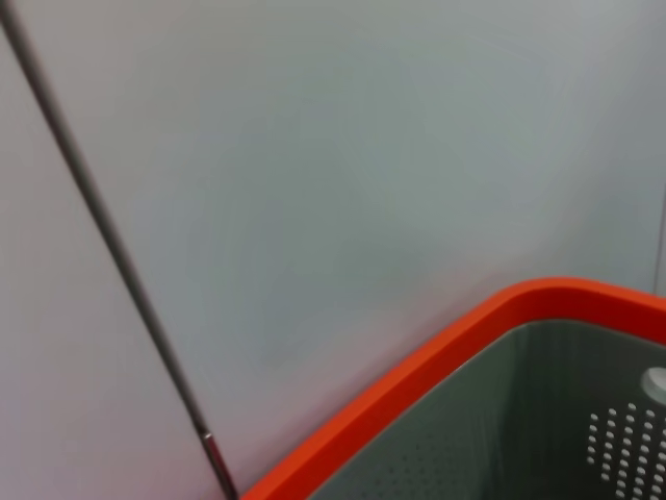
Prompt: Based on this photo, what's the distance between the point at x=639, y=76 and the thin grey rod located at x=105, y=230 in cm? Just the number.
Response: 35.9

Prompt: Is the gap between the camera and the thin grey rod located at x=105, y=230 smaller than 13 centimeters?
Response: no

Prompt: Estimate the camera's range to the point at x=393, y=417. Give it in cm. Just the number.
Response: 32.1

Prompt: Is the distance from the camera to the point at x=428, y=161 smaller than the distance from the camera to the point at x=639, y=76?
Response: yes

